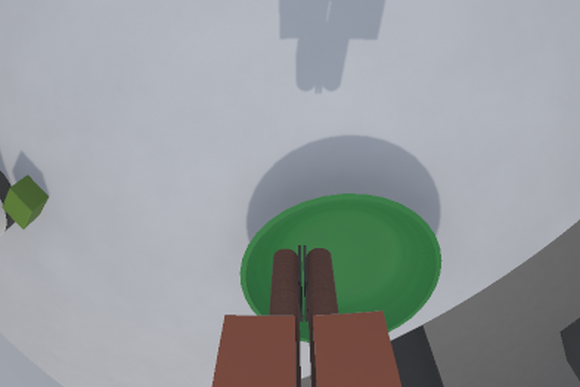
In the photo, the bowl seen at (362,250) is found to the right of the gripper.
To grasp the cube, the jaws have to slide left.
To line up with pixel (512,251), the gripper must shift right.
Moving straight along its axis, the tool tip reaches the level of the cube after 5 centimeters.
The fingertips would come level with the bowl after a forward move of 6 centimeters.
